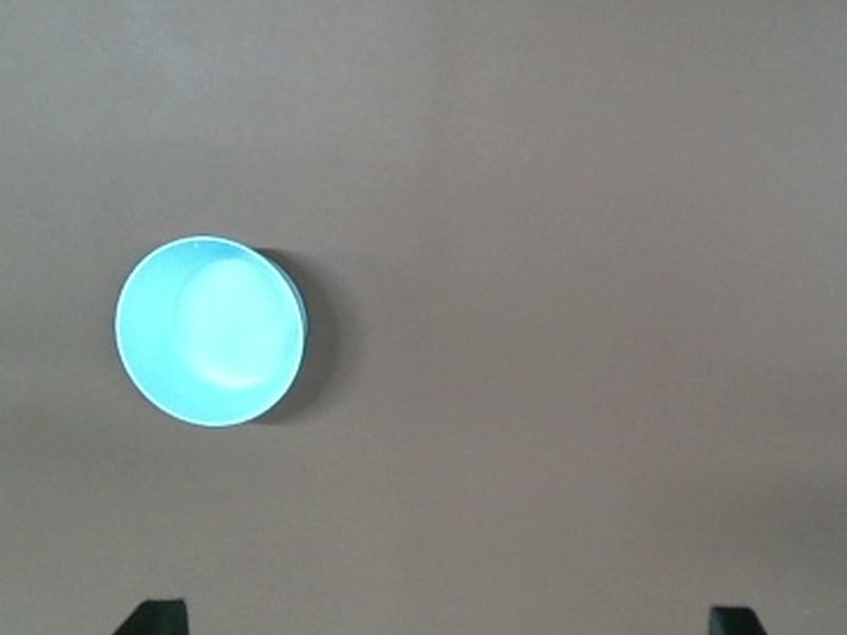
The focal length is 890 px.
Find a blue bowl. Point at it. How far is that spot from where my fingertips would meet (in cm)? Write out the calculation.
Where the fingertips would meet: at (456, 626), depth ~ 16.4 cm
Blue bowl: at (212, 317), depth ~ 58.1 cm
Ahead = object depth - fingertip depth = 58.1 - 16.4 = 41.7 cm
Right of the fingertips ~ -18.8 cm
Down from the fingertips ~ -5.1 cm
Distance = sqrt(ahead**2 + right**2 + down**2) = sqrt(41.7**2 + (-18.8)**2 + (-5.1)**2) = 46.0 cm
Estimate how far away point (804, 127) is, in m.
0.545
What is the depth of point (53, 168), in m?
0.584
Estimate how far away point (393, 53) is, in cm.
55.7
